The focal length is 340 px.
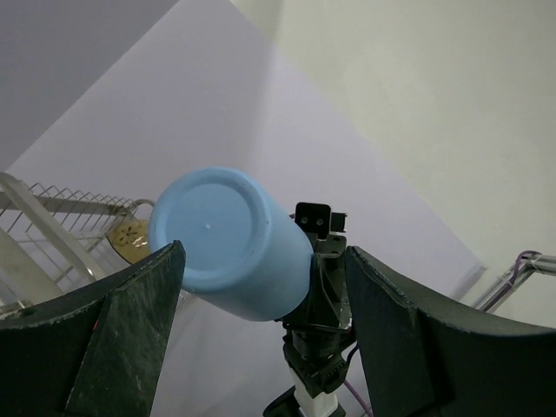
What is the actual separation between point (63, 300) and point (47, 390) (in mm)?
27

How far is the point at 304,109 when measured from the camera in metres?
0.853

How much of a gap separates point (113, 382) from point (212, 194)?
9.2 cm

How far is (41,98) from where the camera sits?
756 mm

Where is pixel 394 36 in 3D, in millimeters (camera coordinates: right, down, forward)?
(322, -474, 919)

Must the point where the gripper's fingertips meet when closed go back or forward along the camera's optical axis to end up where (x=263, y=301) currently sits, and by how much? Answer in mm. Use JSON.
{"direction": "forward", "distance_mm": 43}

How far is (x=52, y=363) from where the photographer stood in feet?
0.210

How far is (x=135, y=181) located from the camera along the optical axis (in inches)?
32.78

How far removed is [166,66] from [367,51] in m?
0.530

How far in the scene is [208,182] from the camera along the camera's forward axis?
164 mm

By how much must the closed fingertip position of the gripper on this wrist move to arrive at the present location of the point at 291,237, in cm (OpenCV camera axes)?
(1.4, -0.2, 4.4)

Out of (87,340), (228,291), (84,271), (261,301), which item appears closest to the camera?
(87,340)

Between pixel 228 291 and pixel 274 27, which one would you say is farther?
pixel 274 27

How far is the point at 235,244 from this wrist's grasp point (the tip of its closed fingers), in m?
0.013

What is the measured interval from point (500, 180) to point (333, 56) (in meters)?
0.559

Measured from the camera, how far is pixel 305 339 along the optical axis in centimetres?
36.6

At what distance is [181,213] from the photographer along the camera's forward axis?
0.528 feet

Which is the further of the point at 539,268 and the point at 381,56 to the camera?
the point at 381,56

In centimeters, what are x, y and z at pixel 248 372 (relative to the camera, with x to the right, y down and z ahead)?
(-6.6, 38.4, 80.4)

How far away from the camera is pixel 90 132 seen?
839 mm

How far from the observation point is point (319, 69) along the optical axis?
90.7 centimetres

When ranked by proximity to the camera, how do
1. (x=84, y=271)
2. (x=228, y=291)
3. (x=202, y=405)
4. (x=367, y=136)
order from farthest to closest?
1. (x=367, y=136)
2. (x=202, y=405)
3. (x=84, y=271)
4. (x=228, y=291)

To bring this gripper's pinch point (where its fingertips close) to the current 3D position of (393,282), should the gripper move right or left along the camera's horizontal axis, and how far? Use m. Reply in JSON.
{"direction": "right", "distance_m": 0.040}

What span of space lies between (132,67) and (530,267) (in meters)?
1.055

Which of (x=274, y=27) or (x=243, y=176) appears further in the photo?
(x=274, y=27)

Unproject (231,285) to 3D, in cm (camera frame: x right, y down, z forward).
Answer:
(-2.0, 3.2, 14.7)

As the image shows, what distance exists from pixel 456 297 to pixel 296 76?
0.685 m
